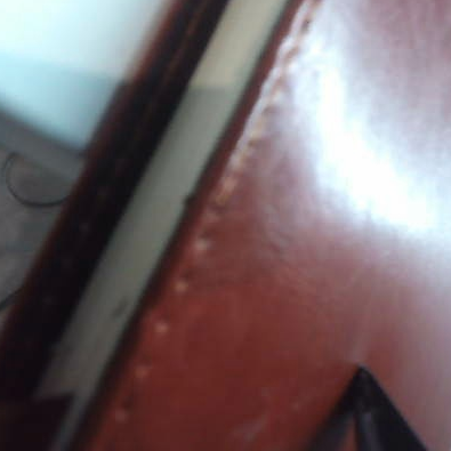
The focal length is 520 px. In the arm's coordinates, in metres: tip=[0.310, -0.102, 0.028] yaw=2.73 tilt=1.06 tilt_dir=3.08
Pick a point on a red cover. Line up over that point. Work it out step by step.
Red cover: at (372, 166)
Going straight down, the gripper lands at: (238, 386)
Error right in the image ≈ 0.008 m
Error up in the image ≈ 0.042 m
Image right, in the arm's axes = (cos(yaw), sin(yaw)) = (cos(2.73), sin(2.73)) = (-0.916, 0.400)
Image up, in the arm's axes = (-sin(yaw), cos(yaw)) = (-0.400, -0.916)
Move = error right × image right + error up × image up = 0.008 × (-0.916, 0.400) + 0.042 × (-0.400, -0.916) = (-0.024, -0.035) m
New position = tip + move = (0.310, -0.102) + (-0.024, -0.035) = (0.286, -0.137) m
Length of the move = √((-0.024)² + (-0.035)²) = 0.042 m
Already lined up (within 0.02 m)? 0.042 ≥ 0.02, so no
